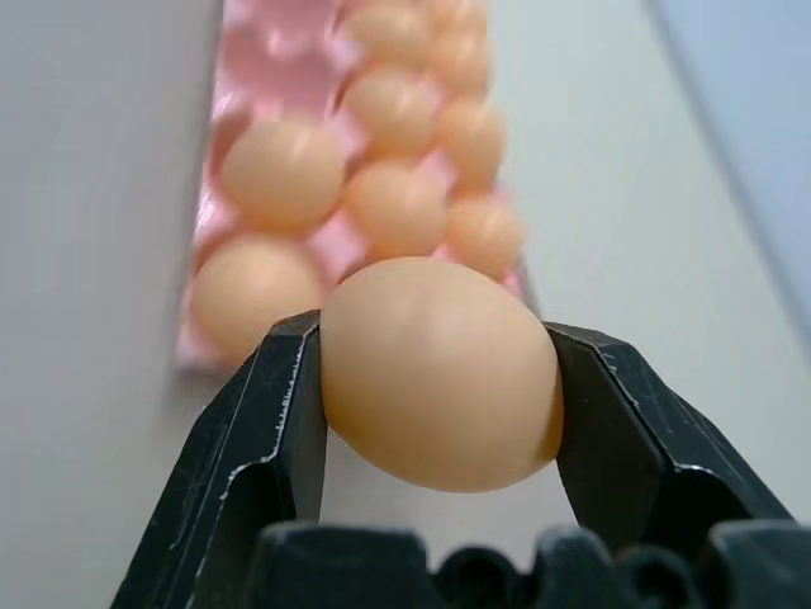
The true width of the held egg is 41 mm.
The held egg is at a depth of 80 mm.
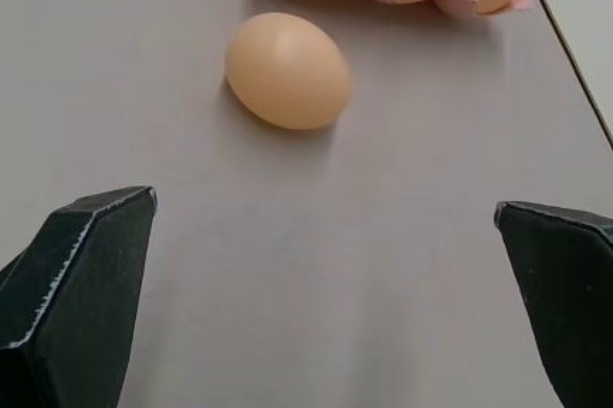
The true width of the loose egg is 47 mm.
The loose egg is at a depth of 190 mm.
